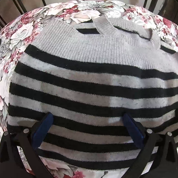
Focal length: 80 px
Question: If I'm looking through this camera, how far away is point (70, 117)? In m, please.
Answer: 0.109 m or so.

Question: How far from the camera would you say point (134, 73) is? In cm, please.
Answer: Somewhere near 11.2 cm.

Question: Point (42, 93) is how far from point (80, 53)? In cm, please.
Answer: Best guess: 8.2 cm.

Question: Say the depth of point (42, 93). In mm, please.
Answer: Somewhere near 106 mm.

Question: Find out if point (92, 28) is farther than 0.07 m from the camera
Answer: yes

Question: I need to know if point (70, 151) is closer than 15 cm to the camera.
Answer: yes

